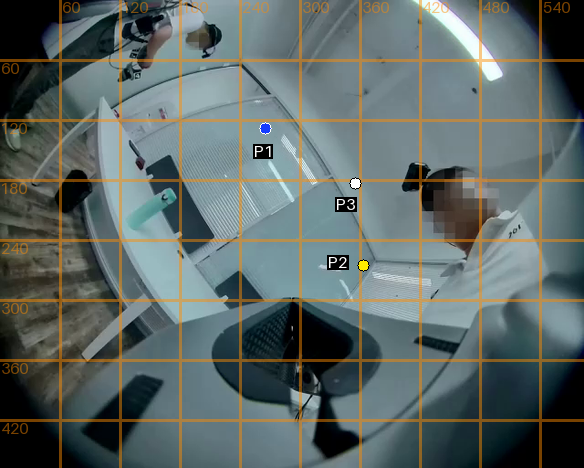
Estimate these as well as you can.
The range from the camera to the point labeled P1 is 4.1ft.
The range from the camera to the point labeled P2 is 5.4ft.
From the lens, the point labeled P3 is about 5.5ft away.
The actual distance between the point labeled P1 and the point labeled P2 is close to 6.5ft.
